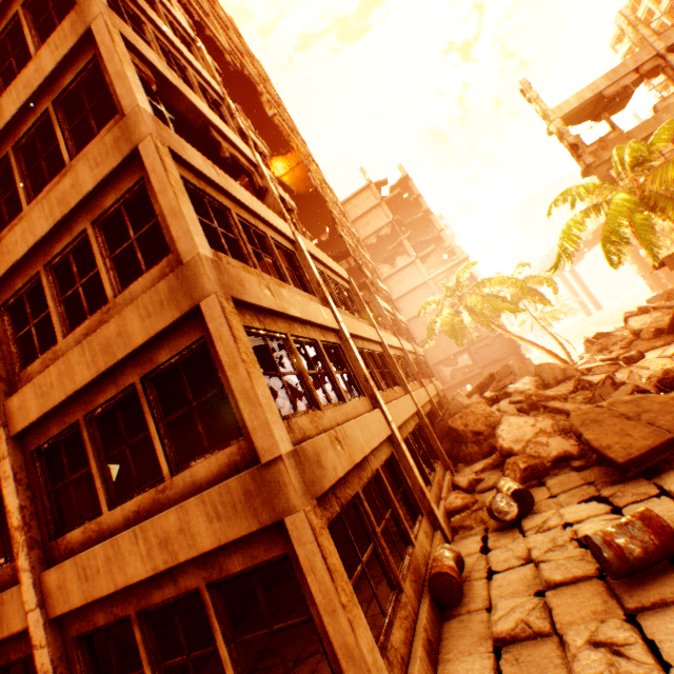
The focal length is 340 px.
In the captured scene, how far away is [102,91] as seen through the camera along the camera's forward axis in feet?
24.1

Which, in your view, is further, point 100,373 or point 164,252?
point 164,252

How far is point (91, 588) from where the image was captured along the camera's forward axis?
16.3ft

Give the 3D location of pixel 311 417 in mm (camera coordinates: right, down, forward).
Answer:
(-418, 1305, 5457)

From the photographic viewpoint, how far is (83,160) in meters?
5.91

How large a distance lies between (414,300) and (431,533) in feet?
119

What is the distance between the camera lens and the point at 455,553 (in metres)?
6.23

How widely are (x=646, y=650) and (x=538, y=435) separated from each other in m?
7.19

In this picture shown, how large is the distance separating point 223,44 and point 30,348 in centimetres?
1827

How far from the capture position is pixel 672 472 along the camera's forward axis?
251 inches

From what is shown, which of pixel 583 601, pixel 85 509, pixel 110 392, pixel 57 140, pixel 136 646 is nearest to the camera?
pixel 583 601

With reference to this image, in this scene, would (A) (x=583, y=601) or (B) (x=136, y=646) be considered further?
(B) (x=136, y=646)

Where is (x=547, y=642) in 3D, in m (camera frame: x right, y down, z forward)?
(2.60, 3.79, 4.18)

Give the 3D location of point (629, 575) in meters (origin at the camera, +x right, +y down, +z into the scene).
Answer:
(3.88, 3.16, 4.47)

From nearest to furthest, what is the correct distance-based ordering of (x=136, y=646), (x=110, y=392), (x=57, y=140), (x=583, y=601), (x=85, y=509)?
(x=583, y=601) < (x=110, y=392) < (x=57, y=140) < (x=136, y=646) < (x=85, y=509)

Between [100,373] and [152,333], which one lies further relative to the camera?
[100,373]

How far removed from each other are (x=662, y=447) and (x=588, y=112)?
19767mm

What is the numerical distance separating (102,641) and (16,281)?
13.7 meters

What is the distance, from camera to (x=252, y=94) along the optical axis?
24203 millimetres

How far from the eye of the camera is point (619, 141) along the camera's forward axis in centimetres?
1619

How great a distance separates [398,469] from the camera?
8109mm

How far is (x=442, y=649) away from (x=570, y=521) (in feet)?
11.3

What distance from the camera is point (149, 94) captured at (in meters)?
7.80
